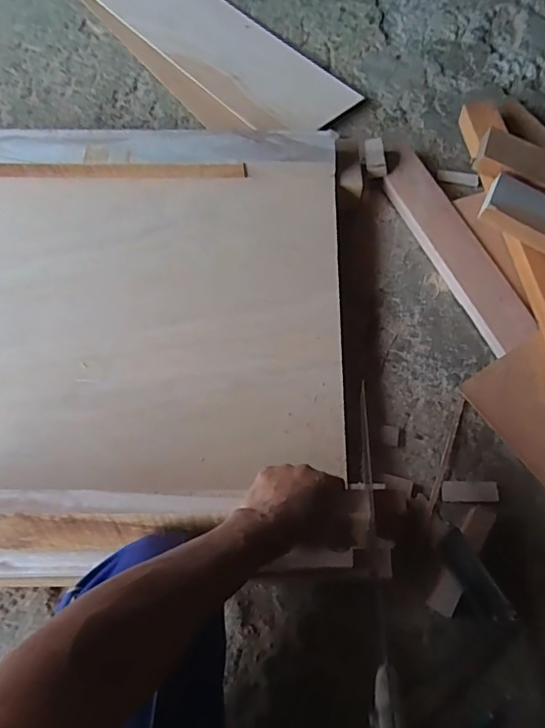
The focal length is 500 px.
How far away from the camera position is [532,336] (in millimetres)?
739

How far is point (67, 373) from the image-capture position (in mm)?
763

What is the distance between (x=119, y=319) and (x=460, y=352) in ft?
1.79

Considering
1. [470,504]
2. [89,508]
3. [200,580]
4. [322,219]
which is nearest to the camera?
[200,580]

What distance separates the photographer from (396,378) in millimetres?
774

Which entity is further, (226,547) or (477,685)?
(477,685)

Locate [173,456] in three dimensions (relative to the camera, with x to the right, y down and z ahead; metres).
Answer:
(-0.133, 0.129, 0.686)

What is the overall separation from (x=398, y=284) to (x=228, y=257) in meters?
0.29

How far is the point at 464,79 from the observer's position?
3.648ft

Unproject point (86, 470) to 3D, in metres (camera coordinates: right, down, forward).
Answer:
(-0.244, 0.144, 0.677)

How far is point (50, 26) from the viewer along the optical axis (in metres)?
1.25

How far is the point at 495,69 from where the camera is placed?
1127 millimetres

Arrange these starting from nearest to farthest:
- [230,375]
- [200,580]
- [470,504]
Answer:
[200,580] < [470,504] < [230,375]

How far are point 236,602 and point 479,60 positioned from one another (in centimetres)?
123.0

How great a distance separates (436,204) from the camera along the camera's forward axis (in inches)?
35.09

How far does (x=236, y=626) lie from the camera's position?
2.083ft

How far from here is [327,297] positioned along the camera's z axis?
2.618ft

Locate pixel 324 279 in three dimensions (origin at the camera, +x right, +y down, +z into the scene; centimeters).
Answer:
(8.6, -13.3, 80.9)

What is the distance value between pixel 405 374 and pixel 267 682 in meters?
0.48

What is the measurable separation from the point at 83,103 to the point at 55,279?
1.703ft

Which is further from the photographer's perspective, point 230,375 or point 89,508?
point 230,375

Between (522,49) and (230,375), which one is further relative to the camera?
(522,49)

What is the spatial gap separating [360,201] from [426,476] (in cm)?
51.2
